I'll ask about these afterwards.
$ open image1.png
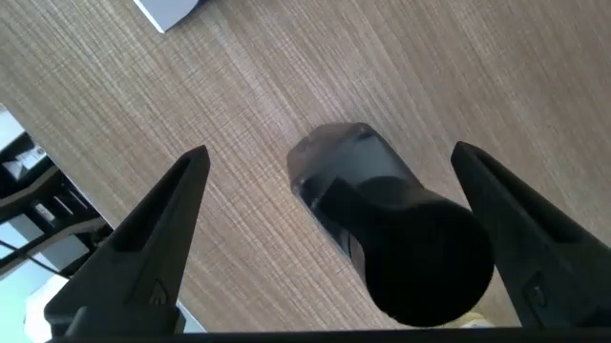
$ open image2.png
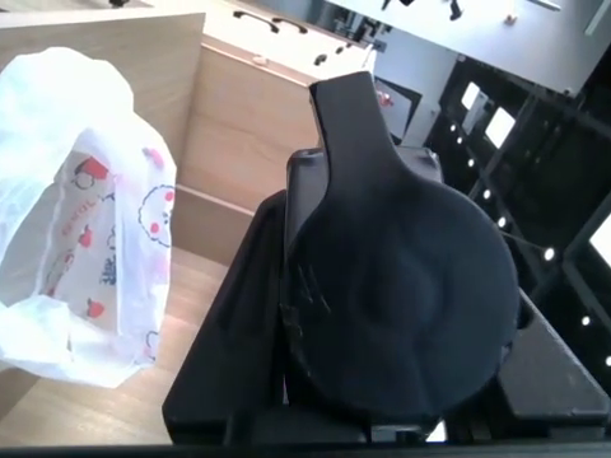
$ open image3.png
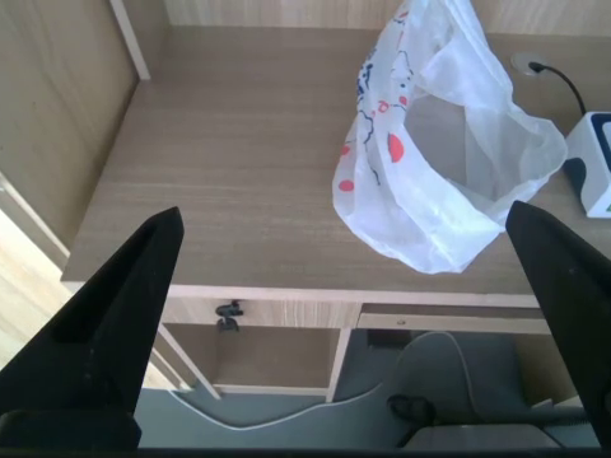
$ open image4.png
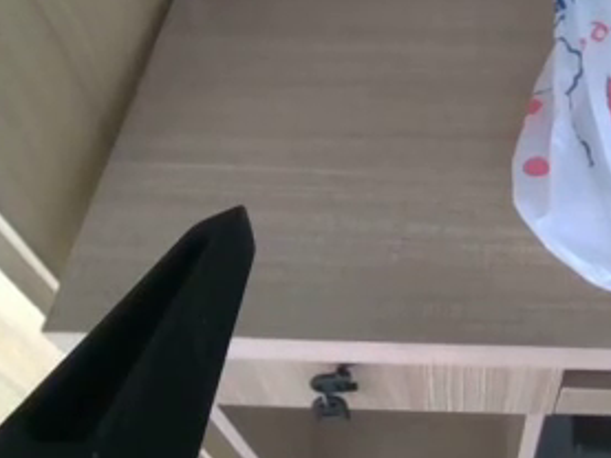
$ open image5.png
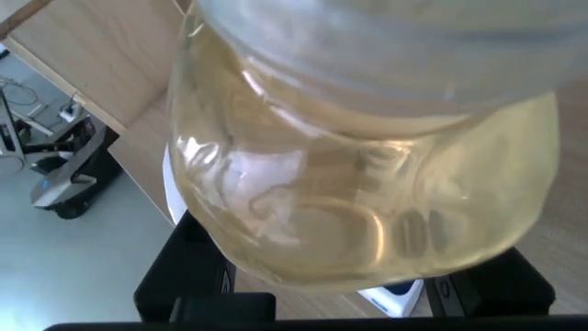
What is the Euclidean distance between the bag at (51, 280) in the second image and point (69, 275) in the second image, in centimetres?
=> approx. 2.0 cm
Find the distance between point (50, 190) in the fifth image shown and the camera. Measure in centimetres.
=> approx. 134.6 cm
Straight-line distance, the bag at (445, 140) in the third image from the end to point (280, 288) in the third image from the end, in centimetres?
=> approx. 28.7 cm
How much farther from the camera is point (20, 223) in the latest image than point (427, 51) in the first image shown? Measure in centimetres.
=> 145.0 cm
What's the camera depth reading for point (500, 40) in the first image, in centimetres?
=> approx. 19.9 cm
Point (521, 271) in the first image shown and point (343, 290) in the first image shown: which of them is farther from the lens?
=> point (343, 290) in the first image shown
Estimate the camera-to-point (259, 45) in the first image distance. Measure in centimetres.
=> approx. 18.4 cm
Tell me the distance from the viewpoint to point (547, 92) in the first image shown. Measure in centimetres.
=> approx. 20.7 cm
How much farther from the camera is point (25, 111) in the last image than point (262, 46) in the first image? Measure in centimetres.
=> 164.3 cm
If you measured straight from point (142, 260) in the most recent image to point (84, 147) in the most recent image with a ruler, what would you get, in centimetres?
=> approx. 63.7 cm
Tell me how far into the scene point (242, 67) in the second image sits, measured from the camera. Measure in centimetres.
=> approx. 73.3 cm
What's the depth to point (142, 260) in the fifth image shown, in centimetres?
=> approx. 128.5 cm
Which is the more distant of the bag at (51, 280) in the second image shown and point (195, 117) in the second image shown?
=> point (195, 117) in the second image shown
